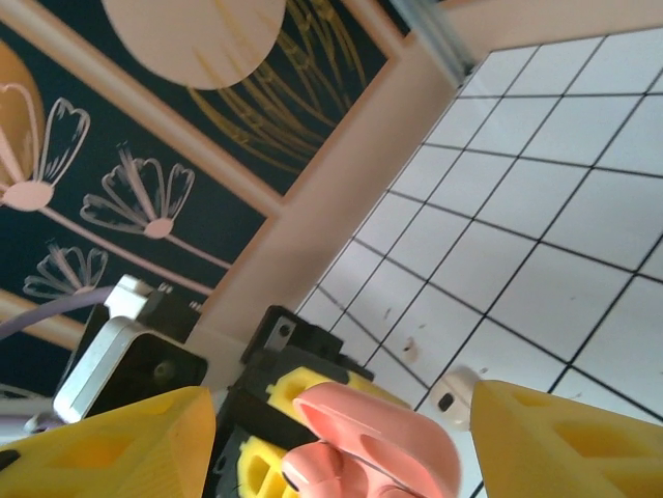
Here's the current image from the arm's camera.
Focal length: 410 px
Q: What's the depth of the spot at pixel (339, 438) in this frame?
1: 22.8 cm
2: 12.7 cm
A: 2
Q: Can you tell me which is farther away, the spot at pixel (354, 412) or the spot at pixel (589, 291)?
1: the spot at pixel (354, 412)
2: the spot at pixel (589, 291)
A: 2
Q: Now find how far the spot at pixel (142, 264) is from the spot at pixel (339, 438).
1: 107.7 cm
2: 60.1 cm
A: 2
